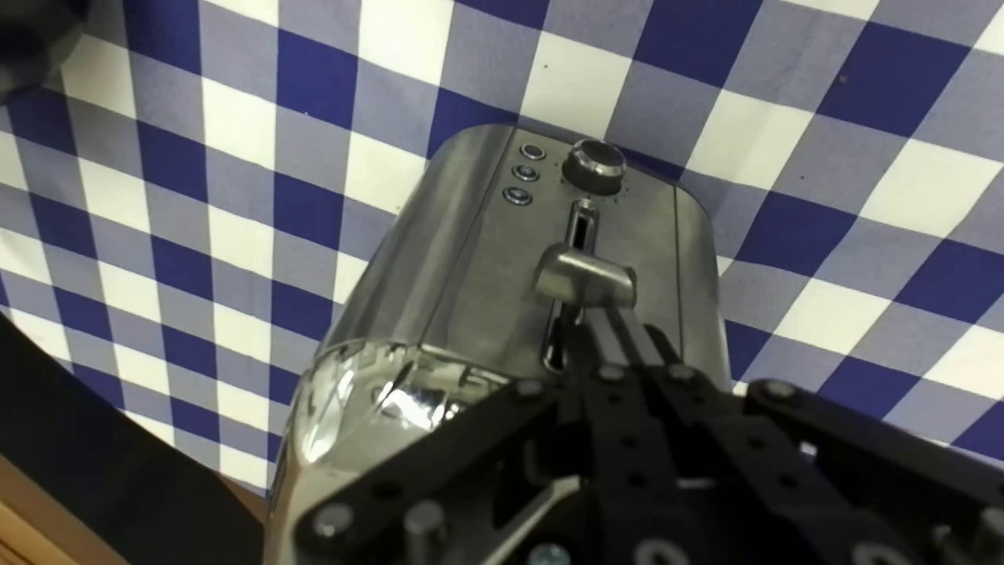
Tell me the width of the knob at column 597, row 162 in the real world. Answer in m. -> 0.026 m
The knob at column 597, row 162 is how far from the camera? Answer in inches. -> 9.7 in
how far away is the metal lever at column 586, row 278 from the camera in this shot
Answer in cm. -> 17.7 cm
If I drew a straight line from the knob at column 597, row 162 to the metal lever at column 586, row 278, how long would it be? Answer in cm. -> 8.7 cm
